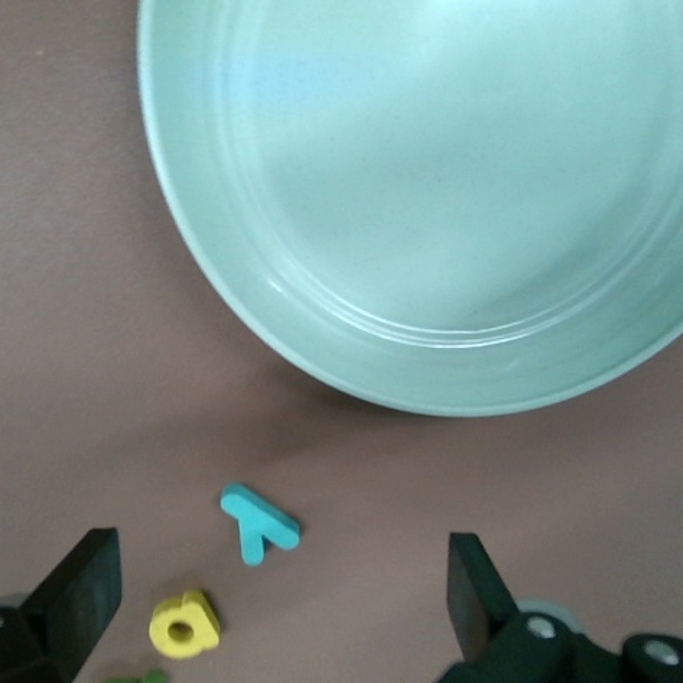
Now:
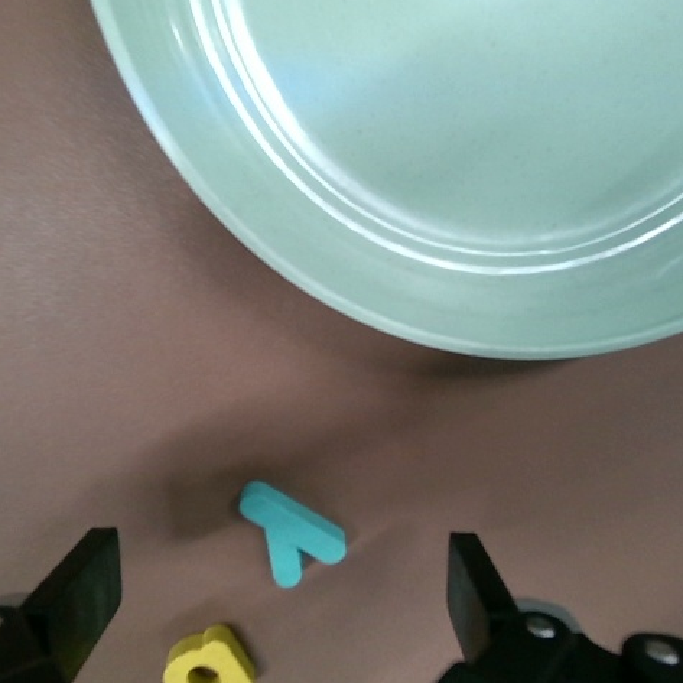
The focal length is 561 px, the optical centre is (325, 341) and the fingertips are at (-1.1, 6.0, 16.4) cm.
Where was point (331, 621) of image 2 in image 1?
[283, 593]
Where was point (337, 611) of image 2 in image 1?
[288, 586]
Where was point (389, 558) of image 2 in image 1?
[331, 548]
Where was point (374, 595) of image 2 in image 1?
[318, 576]
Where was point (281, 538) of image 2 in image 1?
[250, 528]
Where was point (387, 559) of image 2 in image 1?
[330, 549]
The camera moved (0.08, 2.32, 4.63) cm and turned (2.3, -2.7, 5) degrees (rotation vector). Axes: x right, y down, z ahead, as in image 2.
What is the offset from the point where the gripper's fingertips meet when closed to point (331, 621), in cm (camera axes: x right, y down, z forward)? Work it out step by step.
In image 1: (283, 593)
Lens distortion: small
With the camera's turn undone = (283, 593) rotated by (-2.3, 2.7, -5) degrees = (332, 622)
Disparity in x = 332 - 331 = 1 px, too small to triangulate
Depth by eye ≈ 17.8 cm
Right of the camera = (x - centre x) · depth / focal length = (331 - 325) · 17.8 / 561 = 0.2 cm
Down from the camera = (y - centre y) · depth / focal length = (621 - 341) · 17.8 / 561 = 8.9 cm
Offset = (right, down, depth) - fingertips = (0.2, 8.9, 17.8) - (-1.1, 6.0, 16.4) = (1.3, 2.9, 1.4) cm
If I closed now, would that point be between the fingertips? no
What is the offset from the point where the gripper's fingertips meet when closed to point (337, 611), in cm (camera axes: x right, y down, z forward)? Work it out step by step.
In image 1: (288, 586)
Lens distortion: small
With the camera's turn undone = (288, 586) rotated by (-2.3, 2.7, -5) degrees = (337, 614)
Disparity in y = 614 - 611 = 3 px, too small to triangulate
Depth by eye ≈ 17.7 cm
Right of the camera = (x - centre x) · depth / focal length = (337 - 325) · 17.7 / 561 = 0.4 cm
Down from the camera = (y - centre y) · depth / focal length = (611 - 341) · 17.7 / 561 = 8.5 cm
Offset = (right, down, depth) - fingertips = (0.4, 8.5, 17.7) - (-1.1, 6.0, 16.4) = (1.5, 2.5, 1.3) cm
If I closed now, would that point be between the fingertips? no
